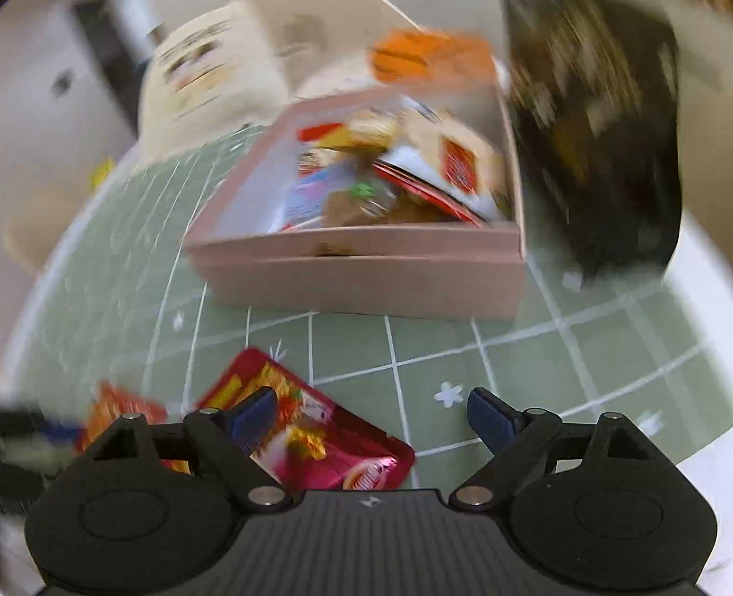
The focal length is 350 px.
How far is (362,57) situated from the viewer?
1.643 ft

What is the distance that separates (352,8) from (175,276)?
2.025 feet

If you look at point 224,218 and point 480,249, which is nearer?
point 480,249

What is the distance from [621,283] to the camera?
17.1 cm

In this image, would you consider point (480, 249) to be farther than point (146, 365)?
No

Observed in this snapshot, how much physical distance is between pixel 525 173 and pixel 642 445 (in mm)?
238

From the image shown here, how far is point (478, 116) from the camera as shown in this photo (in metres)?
0.27

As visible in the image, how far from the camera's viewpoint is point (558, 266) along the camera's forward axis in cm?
19.4

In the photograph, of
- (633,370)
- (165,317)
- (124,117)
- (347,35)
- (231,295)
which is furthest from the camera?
(124,117)

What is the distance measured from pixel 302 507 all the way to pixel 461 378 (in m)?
0.13

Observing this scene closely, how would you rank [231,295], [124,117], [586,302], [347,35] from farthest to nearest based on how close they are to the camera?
[124,117]
[347,35]
[231,295]
[586,302]

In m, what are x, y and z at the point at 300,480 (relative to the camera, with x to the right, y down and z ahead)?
(-0.031, 0.084, 0.146)

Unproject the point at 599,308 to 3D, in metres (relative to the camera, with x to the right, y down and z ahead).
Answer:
(0.132, 0.005, 0.168)

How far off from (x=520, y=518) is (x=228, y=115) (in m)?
0.59

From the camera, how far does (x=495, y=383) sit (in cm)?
16.4

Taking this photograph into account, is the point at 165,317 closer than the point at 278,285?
No

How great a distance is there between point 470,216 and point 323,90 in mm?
400

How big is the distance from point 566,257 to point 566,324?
0.163ft

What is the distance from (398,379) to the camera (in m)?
0.18

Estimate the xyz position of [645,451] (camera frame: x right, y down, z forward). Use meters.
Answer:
(0.067, 0.036, 0.059)

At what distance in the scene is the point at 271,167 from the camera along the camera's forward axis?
0.28 metres

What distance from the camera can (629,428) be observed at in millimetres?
68

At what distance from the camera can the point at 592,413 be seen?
13.8 cm
